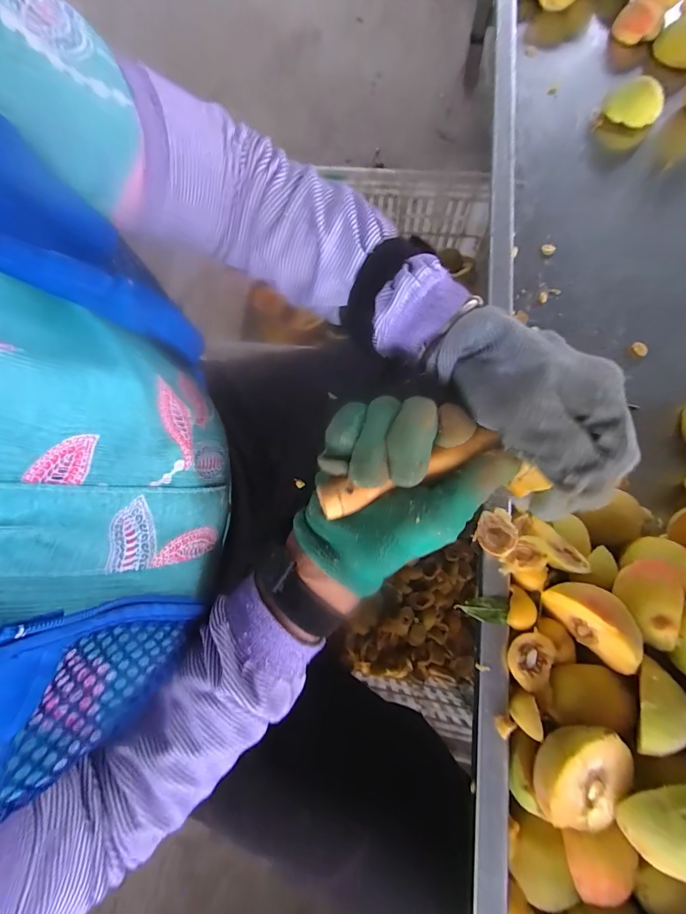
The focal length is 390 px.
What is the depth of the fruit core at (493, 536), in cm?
30.1
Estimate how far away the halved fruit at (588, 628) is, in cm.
26.5
